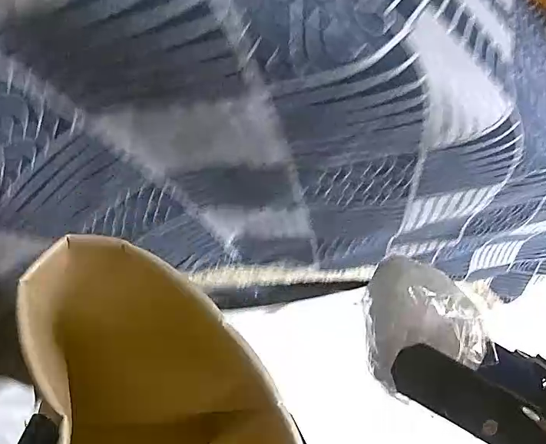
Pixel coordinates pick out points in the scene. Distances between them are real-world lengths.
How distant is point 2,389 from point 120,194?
27.0 centimetres

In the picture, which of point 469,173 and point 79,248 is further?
point 469,173

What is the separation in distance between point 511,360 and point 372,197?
14.7cm

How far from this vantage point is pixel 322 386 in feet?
3.90

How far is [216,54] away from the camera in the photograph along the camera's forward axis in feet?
0.49

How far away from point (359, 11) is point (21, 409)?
17.14 inches

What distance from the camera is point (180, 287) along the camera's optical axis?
0.314 feet

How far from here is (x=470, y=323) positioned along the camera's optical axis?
0.544 feet

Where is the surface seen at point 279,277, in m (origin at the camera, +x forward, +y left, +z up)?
(0.502, -0.007, -0.058)

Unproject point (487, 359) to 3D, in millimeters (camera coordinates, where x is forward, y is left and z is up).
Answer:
(178, -92, -52)

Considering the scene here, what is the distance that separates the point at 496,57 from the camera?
0.925ft

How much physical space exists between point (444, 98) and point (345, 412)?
115.7 centimetres

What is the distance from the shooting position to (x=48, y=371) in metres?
0.08

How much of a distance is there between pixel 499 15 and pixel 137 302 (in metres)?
0.40

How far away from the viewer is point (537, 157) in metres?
0.29

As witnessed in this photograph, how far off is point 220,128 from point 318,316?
3.590 feet

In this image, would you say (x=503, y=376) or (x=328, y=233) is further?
(x=328, y=233)

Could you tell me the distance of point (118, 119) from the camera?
0.19m

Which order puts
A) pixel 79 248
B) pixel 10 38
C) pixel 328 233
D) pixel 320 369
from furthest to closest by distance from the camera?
pixel 320 369, pixel 328 233, pixel 10 38, pixel 79 248

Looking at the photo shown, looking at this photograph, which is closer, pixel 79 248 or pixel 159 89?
pixel 79 248

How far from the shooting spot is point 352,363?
4.192 ft

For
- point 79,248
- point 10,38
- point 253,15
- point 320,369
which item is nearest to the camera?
point 79,248

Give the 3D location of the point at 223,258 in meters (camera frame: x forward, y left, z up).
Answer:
(0.416, 0.044, -0.032)
